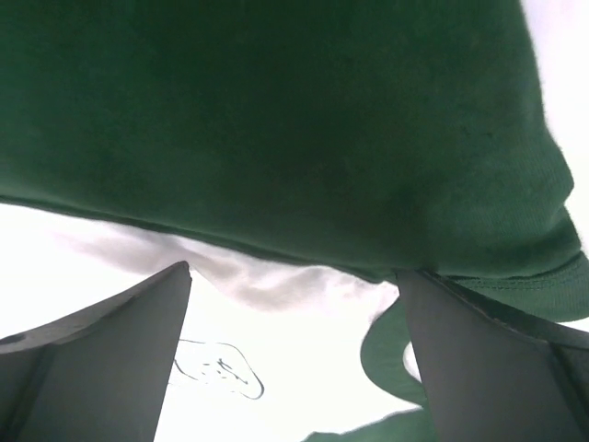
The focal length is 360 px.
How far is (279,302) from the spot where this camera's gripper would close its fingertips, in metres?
0.02

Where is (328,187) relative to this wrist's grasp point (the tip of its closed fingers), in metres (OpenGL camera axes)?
(0.012, 0.029, 0.025)

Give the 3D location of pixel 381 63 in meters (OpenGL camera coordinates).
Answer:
(0.023, 0.043, -0.097)

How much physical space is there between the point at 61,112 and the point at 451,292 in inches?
5.32

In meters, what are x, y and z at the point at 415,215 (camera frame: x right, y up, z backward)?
(0.042, 0.002, -0.125)

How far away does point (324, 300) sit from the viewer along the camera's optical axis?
6.21 inches

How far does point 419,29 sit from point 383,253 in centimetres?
7.5

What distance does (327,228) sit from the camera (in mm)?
133

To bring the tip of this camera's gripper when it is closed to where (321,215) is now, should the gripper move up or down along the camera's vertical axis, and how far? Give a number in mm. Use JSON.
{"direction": "up", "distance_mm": 20}

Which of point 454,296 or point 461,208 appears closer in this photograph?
point 454,296

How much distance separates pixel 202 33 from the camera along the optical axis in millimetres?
97

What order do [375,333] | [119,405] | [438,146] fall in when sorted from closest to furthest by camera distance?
[119,405], [438,146], [375,333]

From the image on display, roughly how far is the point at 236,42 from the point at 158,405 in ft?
0.37

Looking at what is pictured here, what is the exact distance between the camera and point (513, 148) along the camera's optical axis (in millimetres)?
108

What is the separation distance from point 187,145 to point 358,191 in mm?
60

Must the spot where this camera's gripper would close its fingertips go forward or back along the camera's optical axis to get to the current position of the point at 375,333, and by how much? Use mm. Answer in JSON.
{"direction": "forward", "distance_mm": 23}

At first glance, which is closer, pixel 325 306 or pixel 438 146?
pixel 438 146

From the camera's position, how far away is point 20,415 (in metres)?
0.06

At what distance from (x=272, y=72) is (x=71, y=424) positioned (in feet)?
0.32

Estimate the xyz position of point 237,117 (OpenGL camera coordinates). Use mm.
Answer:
(-18, 32, -112)

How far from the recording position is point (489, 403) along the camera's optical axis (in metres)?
0.08

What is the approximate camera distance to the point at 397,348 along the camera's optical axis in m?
0.18

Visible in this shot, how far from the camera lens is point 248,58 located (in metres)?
0.10

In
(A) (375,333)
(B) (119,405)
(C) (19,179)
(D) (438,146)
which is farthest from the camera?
(A) (375,333)

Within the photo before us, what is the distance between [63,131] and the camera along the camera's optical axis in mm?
122

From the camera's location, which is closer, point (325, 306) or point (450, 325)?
point (450, 325)

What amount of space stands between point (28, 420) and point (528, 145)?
138 mm
